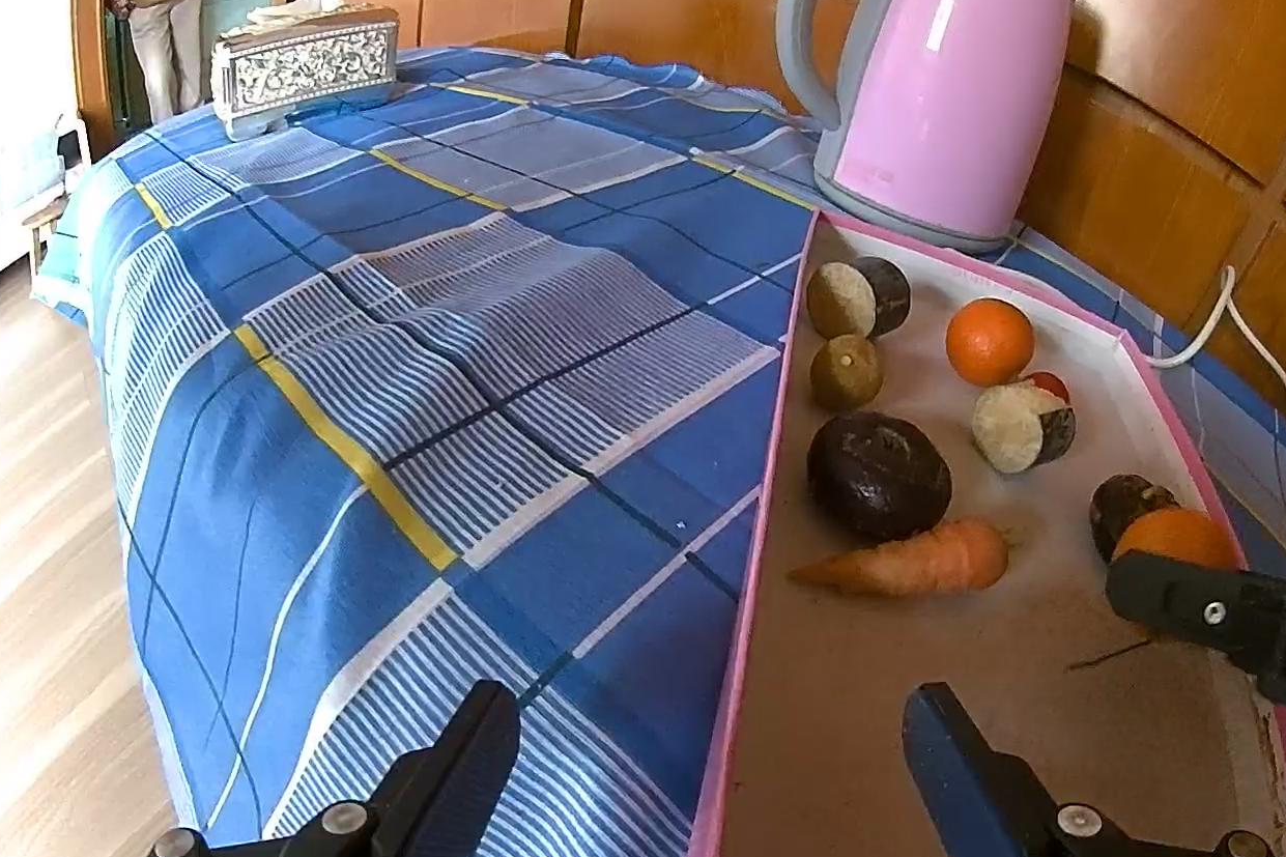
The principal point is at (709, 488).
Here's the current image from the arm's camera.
Hey, could you tell me where the carrot sits relative to the gripper camera? Give me x, y, z in millimetres, with the axes defined as x right, y down, z forward.
(71, 11, 168)
pos of the pink kettle relative to cam, x right, y down, z forward, in millimetres
(135, -241, 310)
